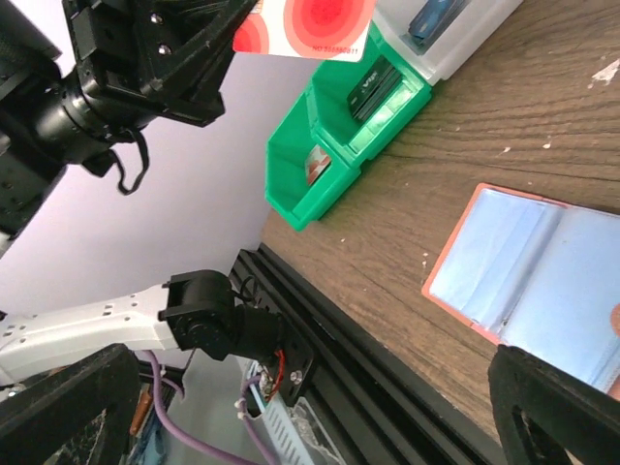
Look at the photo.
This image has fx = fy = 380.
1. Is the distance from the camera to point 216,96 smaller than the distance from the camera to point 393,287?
Yep
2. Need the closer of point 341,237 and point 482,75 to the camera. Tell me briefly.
Point 482,75 is in front.
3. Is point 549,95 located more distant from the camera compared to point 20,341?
Nope
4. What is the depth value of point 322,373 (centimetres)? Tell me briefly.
Roughly 40.1 cm from the viewpoint.
